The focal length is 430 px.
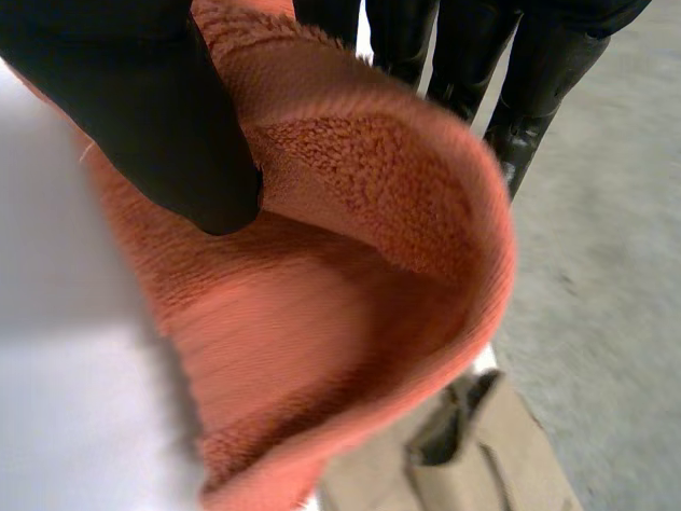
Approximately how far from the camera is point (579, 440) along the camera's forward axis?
51.7cm

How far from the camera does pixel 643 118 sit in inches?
18.43

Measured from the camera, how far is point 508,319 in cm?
55.0

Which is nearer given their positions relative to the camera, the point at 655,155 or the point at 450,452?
the point at 450,452

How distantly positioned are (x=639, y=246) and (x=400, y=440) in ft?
1.387

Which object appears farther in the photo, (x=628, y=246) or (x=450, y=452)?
(x=628, y=246)

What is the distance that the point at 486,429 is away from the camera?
0.205m

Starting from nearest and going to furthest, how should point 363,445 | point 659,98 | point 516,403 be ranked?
point 363,445 < point 516,403 < point 659,98

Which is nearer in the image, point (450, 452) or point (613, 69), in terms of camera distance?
point (450, 452)

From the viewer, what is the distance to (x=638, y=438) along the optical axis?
0.488 meters

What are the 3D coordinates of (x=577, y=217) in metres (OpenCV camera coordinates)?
(0.282, -0.046, 0.505)

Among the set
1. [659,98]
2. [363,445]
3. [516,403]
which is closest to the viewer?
[363,445]

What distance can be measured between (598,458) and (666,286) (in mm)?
220

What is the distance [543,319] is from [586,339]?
51 mm

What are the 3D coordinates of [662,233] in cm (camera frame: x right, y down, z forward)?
(35.5, -2.4, 46.7)

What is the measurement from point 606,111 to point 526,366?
319 millimetres

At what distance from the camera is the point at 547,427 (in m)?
0.534

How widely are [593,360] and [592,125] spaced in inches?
10.92

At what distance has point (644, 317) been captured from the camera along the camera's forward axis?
0.479 meters

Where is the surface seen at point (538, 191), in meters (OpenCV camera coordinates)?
(0.244, -0.079, 0.523)

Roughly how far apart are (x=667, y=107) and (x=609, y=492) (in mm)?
447

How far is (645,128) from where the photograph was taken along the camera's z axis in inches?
18.43

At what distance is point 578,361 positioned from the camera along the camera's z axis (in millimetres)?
513
